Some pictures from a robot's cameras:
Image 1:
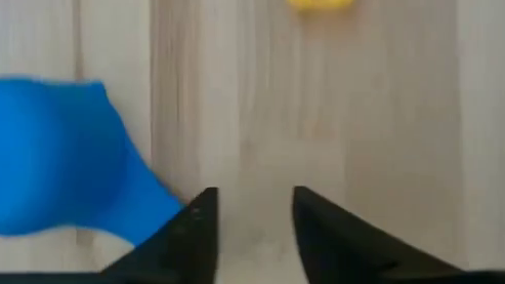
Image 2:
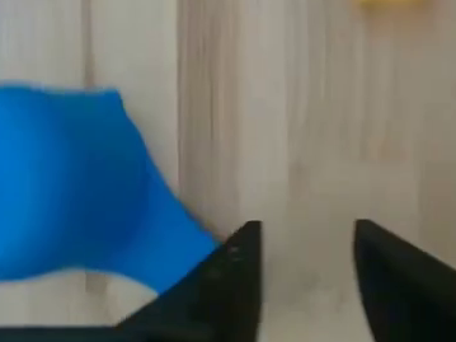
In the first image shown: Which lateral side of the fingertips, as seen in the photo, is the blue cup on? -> left
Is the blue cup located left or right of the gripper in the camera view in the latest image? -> left
